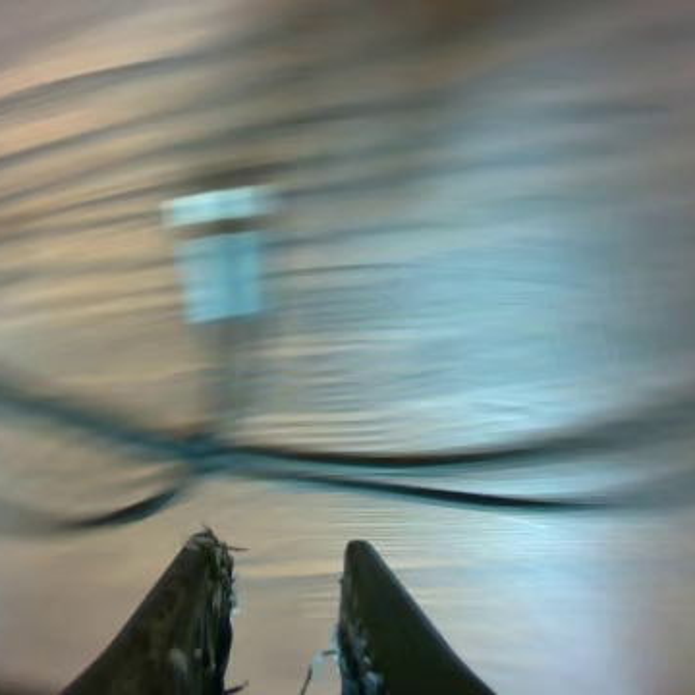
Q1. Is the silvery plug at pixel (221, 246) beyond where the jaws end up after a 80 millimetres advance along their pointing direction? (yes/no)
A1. No.

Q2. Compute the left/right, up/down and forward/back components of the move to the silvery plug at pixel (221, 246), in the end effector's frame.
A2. Left: 1.4 centimetres / up: 3.9 centimetres / forward: 4.4 centimetres.

